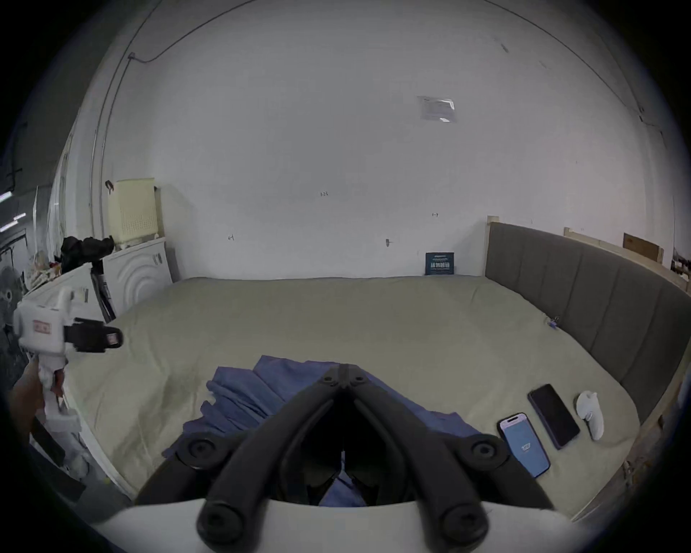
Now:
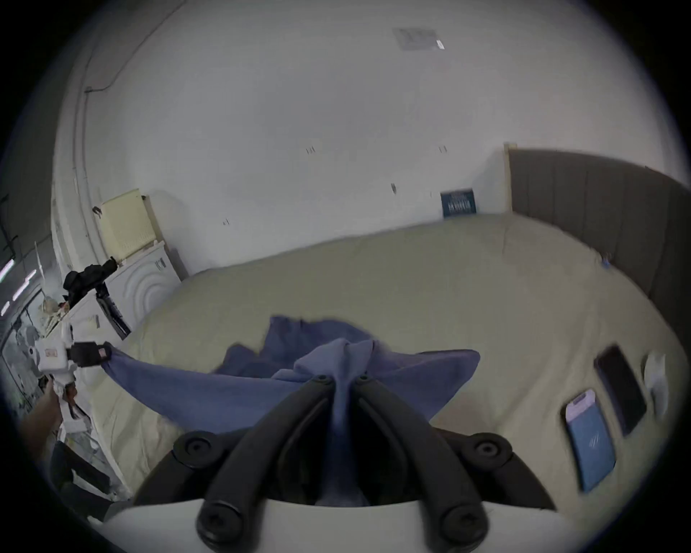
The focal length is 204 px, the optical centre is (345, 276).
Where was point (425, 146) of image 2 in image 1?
[420, 211]
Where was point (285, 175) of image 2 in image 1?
[297, 211]
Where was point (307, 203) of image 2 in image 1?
[310, 240]
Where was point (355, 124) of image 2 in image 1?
[366, 180]
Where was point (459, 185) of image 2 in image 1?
[443, 248]
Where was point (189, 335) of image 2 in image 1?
[190, 335]
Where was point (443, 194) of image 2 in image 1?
[428, 254]
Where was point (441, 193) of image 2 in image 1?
[427, 252]
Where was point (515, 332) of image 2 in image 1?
[467, 367]
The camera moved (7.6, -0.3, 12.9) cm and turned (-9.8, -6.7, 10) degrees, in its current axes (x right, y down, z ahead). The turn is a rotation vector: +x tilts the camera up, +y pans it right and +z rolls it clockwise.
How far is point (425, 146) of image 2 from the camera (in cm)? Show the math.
In image 1: (420, 211)
Lens distortion: too large to triangulate
Depth by eye: about 77.7 cm
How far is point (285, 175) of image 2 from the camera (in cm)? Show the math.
In image 1: (297, 211)
Lens distortion: too large to triangulate
Depth by eye: about 92.1 cm
